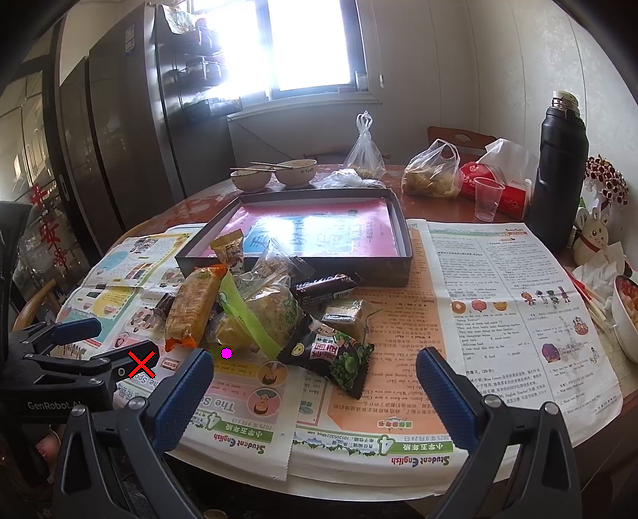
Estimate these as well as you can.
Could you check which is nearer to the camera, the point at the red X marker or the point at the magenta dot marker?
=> point at the red X marker
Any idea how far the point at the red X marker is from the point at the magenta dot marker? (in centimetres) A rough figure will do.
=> 9
